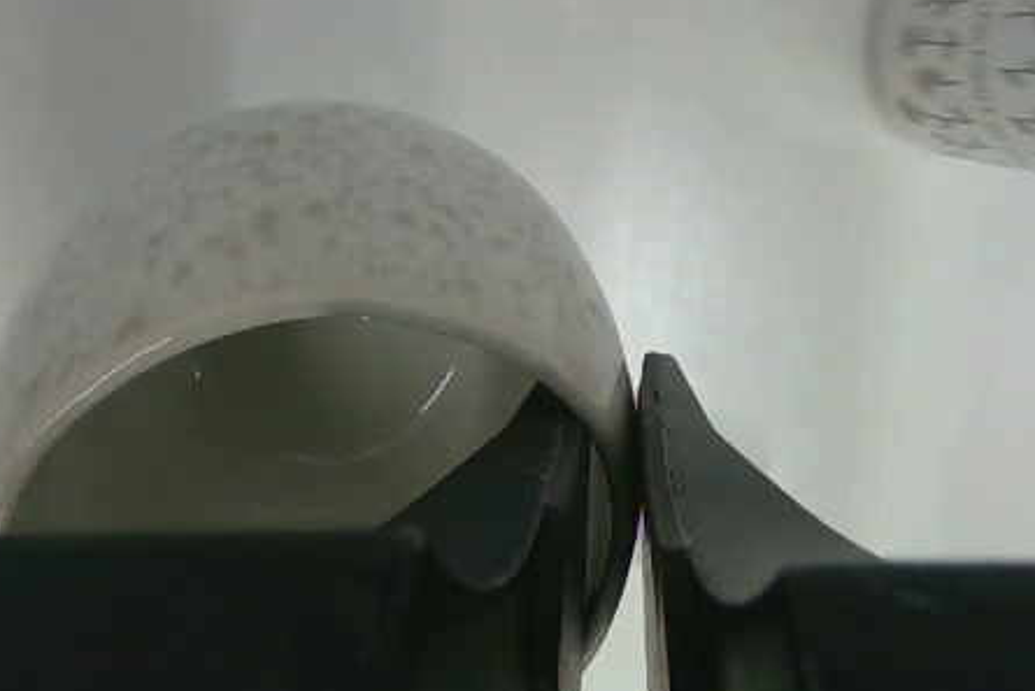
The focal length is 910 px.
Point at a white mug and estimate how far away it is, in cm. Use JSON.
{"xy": [319, 296], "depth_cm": 9.8}
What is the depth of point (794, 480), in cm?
37.7
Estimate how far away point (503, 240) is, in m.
0.120
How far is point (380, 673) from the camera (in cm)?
4.0
